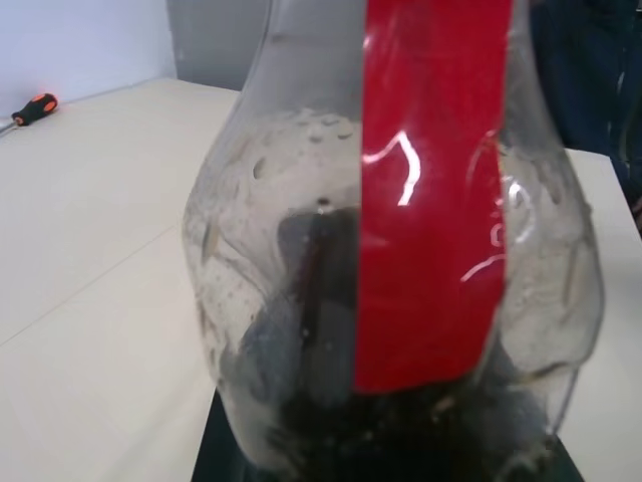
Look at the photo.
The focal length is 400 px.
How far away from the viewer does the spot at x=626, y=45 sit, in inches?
~31.3 inches
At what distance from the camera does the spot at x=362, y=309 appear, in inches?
~3.8 inches
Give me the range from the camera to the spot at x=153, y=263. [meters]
~0.303 meters
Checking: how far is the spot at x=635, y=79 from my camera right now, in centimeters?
~80.1 centimeters
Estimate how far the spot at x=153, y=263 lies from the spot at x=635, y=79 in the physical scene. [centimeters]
~98.5 centimeters
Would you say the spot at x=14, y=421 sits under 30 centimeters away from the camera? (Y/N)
Y
